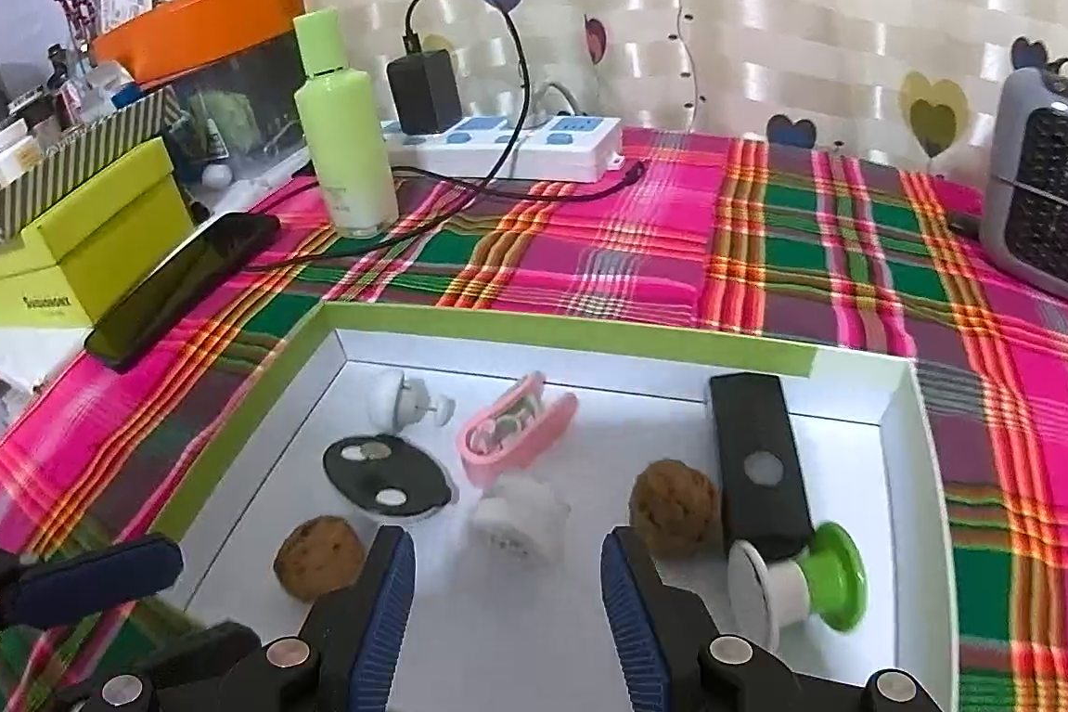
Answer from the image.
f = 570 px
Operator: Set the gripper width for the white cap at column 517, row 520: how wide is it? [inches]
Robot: 1.1 inches
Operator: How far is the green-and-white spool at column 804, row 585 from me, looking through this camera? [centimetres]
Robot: 13.0 centimetres
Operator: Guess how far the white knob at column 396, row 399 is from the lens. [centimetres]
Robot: 21.3 centimetres
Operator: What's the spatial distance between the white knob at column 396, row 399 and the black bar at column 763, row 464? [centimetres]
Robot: 13.2 centimetres
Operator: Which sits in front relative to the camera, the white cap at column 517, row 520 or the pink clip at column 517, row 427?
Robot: The white cap
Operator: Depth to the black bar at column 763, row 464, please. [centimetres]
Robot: 16.3 centimetres
